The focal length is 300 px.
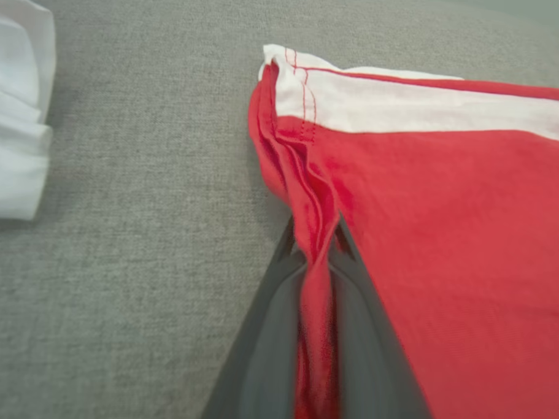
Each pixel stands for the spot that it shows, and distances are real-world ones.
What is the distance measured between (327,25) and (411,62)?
6.2 cm

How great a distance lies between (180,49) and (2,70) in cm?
8.3

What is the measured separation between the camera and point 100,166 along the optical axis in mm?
119

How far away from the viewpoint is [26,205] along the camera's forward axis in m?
0.095

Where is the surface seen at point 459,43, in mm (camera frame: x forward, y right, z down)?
(205, 133, -123)

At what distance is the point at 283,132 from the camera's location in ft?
0.411

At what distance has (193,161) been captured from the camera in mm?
123

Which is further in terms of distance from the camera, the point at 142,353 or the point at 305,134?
the point at 305,134

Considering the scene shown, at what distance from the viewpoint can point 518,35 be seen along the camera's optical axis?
0.768ft

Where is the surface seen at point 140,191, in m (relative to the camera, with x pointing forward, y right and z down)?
(0.115, -0.051, -0.007)

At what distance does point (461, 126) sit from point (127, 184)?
0.509ft

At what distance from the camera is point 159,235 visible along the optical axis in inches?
4.21

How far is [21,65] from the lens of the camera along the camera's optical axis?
0.346 feet

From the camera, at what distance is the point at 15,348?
0.088 meters

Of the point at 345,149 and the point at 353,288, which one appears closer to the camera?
the point at 353,288

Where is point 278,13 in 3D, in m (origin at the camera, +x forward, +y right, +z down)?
(0.199, 0.000, -0.133)

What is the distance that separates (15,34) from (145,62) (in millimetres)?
60

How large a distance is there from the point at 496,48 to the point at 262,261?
244 mm

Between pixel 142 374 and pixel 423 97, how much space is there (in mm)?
170

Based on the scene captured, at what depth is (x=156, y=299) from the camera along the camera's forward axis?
97 mm

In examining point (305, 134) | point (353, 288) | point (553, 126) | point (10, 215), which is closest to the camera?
point (353, 288)

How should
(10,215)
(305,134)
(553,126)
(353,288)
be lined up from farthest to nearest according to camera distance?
(553,126) > (305,134) > (10,215) > (353,288)

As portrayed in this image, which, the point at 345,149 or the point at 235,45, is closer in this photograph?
the point at 345,149
